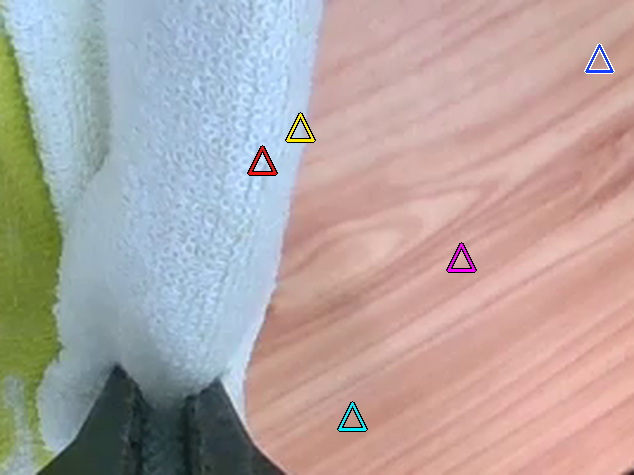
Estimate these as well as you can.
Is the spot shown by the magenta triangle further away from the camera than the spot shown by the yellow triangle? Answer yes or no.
yes

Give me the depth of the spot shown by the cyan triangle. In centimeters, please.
17.3 cm

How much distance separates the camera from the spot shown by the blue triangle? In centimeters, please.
16.4 cm

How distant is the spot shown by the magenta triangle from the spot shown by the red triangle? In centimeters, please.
6.0 cm

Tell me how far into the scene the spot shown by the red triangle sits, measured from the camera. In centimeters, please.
12.1 cm

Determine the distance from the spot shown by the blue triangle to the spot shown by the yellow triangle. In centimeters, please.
6.4 cm

